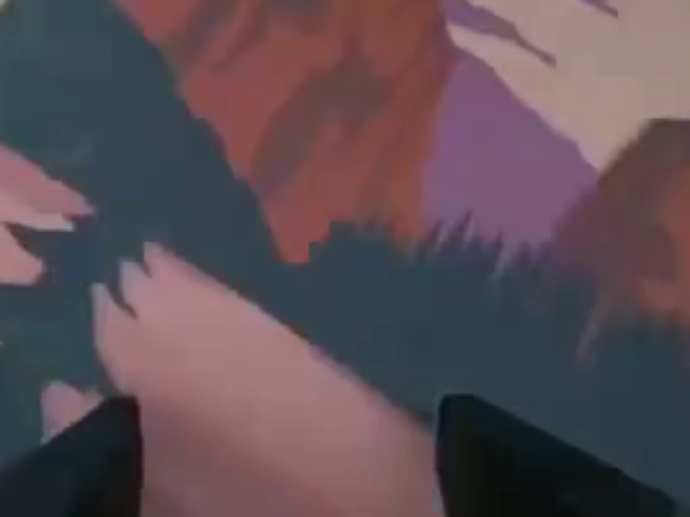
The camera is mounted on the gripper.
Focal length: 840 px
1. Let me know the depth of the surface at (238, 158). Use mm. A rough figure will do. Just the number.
124
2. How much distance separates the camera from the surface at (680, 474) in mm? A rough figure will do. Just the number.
126
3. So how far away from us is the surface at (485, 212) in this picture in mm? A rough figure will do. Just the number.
131
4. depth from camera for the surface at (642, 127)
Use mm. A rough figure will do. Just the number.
142
